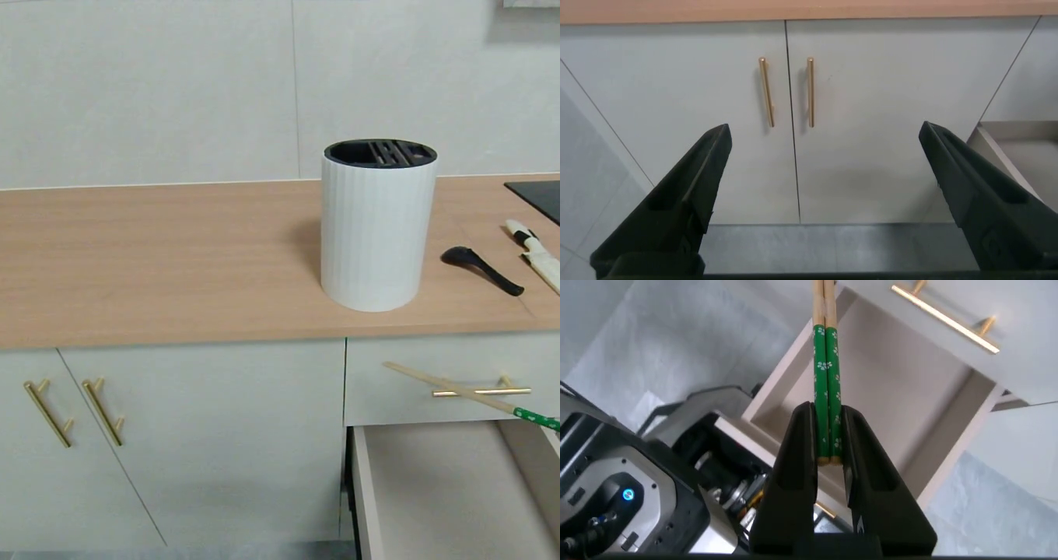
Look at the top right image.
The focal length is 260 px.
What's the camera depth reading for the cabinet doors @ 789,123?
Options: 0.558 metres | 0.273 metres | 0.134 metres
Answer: 0.558 metres
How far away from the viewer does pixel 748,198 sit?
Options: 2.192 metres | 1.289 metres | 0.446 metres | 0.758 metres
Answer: 0.758 metres
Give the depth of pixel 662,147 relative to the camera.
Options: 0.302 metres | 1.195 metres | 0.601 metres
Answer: 0.601 metres
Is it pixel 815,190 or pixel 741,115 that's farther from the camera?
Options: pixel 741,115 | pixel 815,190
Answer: pixel 815,190
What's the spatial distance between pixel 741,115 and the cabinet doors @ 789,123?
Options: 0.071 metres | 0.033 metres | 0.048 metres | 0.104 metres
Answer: 0.104 metres
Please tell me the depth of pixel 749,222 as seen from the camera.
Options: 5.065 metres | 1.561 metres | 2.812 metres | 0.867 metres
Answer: 0.867 metres
